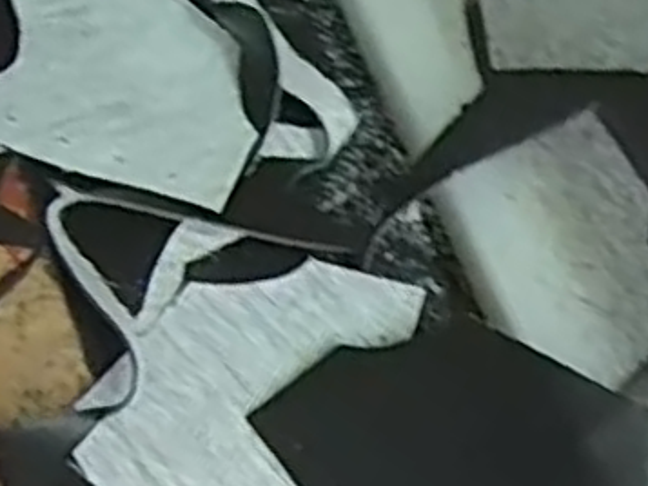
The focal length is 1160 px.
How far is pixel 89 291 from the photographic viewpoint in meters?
0.40

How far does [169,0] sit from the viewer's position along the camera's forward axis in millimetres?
467

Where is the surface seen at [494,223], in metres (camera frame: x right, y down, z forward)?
(0.059, -0.007, 0.403)

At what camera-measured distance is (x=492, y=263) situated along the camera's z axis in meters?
0.40

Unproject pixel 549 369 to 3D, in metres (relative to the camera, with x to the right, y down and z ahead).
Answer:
(0.075, 0.042, 0.385)

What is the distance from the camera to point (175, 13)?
465 mm

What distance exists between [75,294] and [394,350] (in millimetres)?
113

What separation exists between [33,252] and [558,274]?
0.18m

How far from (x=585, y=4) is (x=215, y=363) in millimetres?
192

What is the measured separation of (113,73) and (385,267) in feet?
0.41

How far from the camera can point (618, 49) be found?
0.43 meters

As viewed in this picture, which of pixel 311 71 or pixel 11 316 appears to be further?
pixel 311 71

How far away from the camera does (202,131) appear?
440mm

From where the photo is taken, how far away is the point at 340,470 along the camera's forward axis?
399mm

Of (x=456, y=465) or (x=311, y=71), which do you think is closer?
(x=456, y=465)

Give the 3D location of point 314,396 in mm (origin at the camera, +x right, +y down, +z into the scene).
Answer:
(-3, 54, 409)

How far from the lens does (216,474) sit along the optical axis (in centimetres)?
39.3

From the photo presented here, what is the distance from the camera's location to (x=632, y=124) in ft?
1.36

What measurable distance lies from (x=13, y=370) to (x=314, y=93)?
14.9cm

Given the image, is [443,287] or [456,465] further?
[443,287]

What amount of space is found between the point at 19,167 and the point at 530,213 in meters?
0.18
